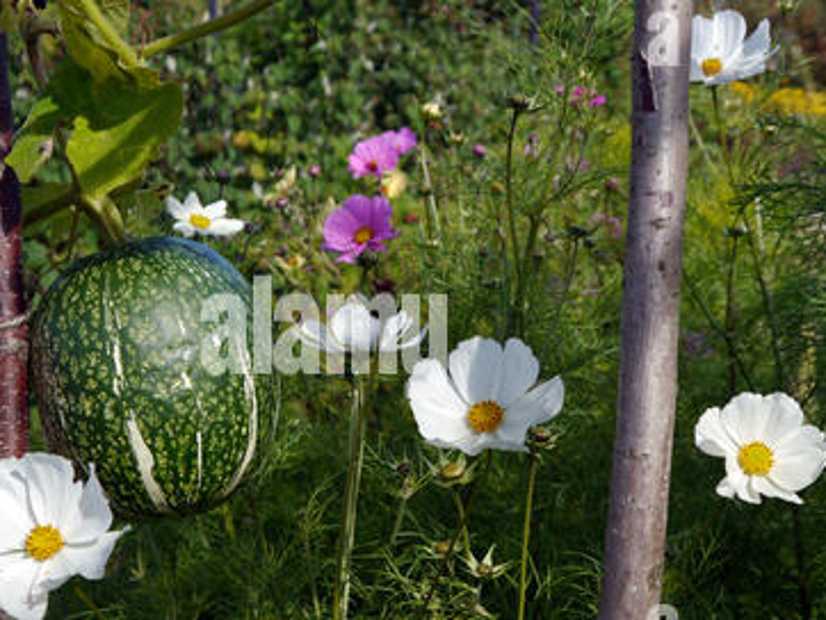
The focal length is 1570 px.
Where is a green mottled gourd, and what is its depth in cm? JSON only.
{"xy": [154, 377], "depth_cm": 96.0}
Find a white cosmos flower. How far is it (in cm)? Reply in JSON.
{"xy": [28, 536], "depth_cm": 88.6}
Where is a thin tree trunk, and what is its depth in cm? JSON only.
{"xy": [3, 299], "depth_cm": 93.8}
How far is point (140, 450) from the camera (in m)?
0.962
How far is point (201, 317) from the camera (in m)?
0.974
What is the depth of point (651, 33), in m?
0.921
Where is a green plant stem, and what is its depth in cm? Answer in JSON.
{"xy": [347, 520], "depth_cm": 98.9}
